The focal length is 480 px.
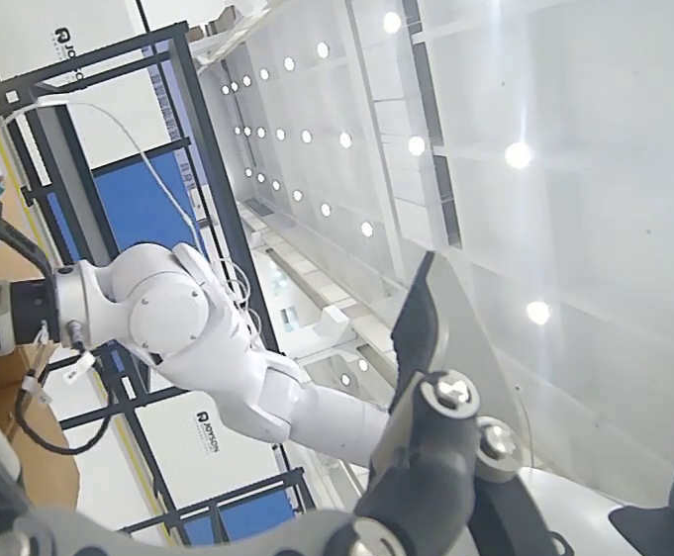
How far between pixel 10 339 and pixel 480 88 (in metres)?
5.405

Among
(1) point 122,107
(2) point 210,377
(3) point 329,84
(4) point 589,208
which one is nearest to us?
(2) point 210,377

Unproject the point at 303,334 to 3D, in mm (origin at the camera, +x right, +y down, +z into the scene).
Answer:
(-485, 831, 7164)

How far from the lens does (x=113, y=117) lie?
2744 millimetres

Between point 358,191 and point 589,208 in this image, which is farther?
point 358,191

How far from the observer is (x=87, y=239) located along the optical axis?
3.117ft

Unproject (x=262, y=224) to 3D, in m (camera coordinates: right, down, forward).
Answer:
(-1.138, -0.847, 7.546)

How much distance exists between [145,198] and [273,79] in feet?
16.101

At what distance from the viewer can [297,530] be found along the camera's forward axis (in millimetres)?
66

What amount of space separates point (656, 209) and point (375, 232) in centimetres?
321.0

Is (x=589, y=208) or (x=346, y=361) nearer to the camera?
(x=589, y=208)

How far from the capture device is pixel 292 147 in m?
7.438

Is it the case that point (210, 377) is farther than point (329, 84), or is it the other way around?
point (329, 84)

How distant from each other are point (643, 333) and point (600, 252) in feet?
2.577

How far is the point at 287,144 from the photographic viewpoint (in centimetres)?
742.8

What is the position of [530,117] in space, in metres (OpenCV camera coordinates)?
(1.758, -1.491, 4.880)

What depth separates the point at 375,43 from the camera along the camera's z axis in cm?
568.6

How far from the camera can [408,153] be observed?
604.6 centimetres

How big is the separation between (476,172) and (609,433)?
2906 mm

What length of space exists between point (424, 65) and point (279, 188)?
9.713 feet

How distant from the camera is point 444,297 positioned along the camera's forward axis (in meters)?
0.121

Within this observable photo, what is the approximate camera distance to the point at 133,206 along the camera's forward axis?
294.9 cm

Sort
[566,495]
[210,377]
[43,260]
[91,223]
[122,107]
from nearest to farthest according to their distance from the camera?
[43,260]
[210,377]
[566,495]
[91,223]
[122,107]
